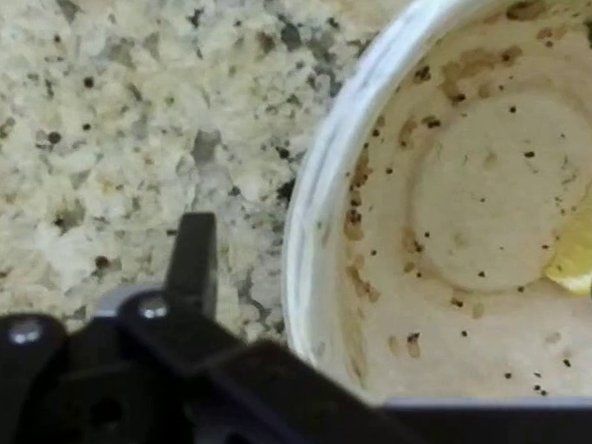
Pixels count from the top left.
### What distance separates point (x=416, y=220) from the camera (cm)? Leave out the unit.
28.7

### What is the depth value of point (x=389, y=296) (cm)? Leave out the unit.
29.1

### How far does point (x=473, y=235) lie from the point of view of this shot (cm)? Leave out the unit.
29.7

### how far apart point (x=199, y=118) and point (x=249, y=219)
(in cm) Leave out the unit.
4.4

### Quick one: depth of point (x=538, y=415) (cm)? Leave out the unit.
9.7

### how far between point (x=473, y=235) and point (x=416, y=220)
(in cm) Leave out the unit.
2.7

